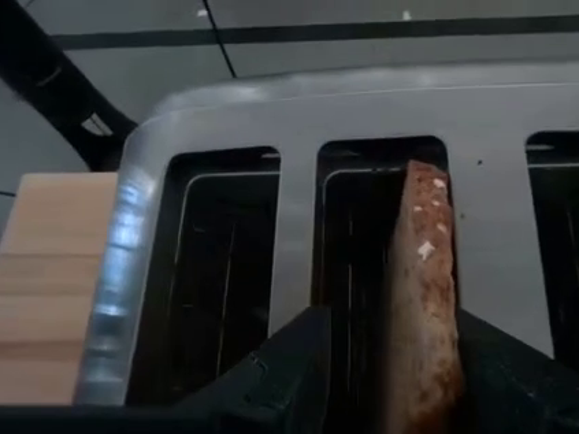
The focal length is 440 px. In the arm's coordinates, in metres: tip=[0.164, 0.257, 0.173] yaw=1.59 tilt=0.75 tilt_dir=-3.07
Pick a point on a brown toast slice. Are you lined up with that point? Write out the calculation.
Brown toast slice: pixel (423, 233)
Where the gripper would land if lowered straight down: (391, 328)
Error right in the image ≈ 0.007 m
Error up in the image ≈ 0.015 m
Image right, in the arm's axes = (cos(yaw), sin(yaw)) = (cos(1.59), sin(1.59)) = (-0.019, 1.000)
Image up, in the arm's axes = (-sin(yaw), cos(yaw)) = (-1.000, -0.019)
Move = error right × image right + error up × image up = 0.007 × (-0.019, 1.000) + 0.015 × (-1.000, -0.019) = (-0.015, 0.007) m
Target = tip + move = (0.164, 0.257) + (-0.015, 0.007) = (0.149, 0.264) m
Distance to move = √((-0.015)² + 0.007²) = 0.017 m
Lined up (within 0.02 m)? 0.017 < 0.02, so yes
